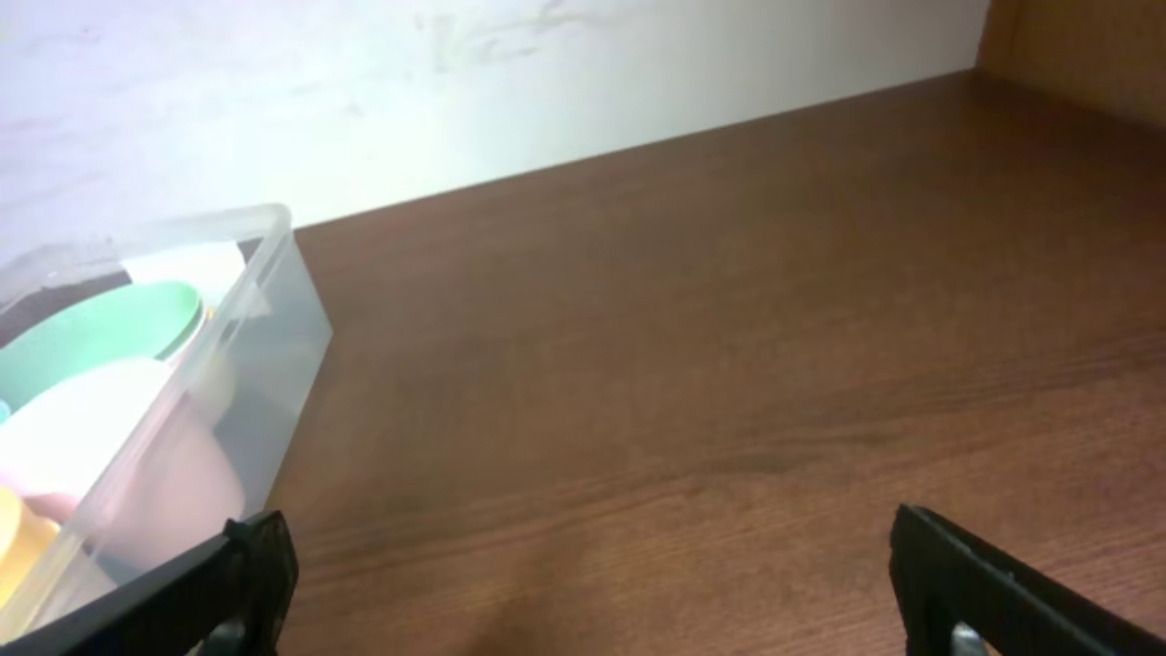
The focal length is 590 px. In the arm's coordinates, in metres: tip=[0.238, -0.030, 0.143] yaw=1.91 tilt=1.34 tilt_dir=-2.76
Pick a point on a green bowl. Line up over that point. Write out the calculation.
Green bowl: pixel (132, 321)
Spot straight below the gripper: below the picture
Gap right in the picture ~ -0.314 m
Gap up in the picture ~ 0.249 m
Picture right, in the arm's axes = (cos(yaw), sin(yaw)) = (cos(1.91), sin(1.91)) = (-0.333, 0.943)
Picture up, in the arm's axes = (-sin(yaw), cos(yaw)) = (-0.943, -0.333)
Move = gap right * picture right + gap up * picture up = -0.314 * (-0.333, 0.943) + 0.249 * (-0.943, -0.333) = (-0.130, -0.379) m
Target = tip + move = (0.238, -0.030) + (-0.130, -0.379) = (0.108, -0.409) m
Distance to move = sqrt((-0.130)**2 + (-0.379)**2) = 0.401 m
Lined up to begin with (within 0.02 m)? 0.401 >= 0.02, so no
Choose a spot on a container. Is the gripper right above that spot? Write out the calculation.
Container: pixel (188, 476)
Spot straight below the gripper: below the picture
Gap right in the picture ~ -0.188 m
Gap up in the picture ~ 0.107 m
Picture right, in the arm's axes = (cos(yaw), sin(yaw)) = (cos(1.91), sin(1.91)) = (-0.333, 0.943)
Picture up, in the arm's axes = (-sin(yaw), cos(yaw)) = (-0.943, -0.333)
Move = gap right * picture right + gap up * picture up = -0.188 * (-0.333, 0.943) + 0.107 * (-0.943, -0.333) = (-0.038, -0.213) m
Target = tip + move = (0.238, -0.030) + (-0.038, -0.213) = (0.200, -0.243) m
Distance to move = sqrt((-0.038)**2 + (-0.213)**2) = 0.216 m
Lined up (within 0.02 m)? 0.216 >= 0.02, so no
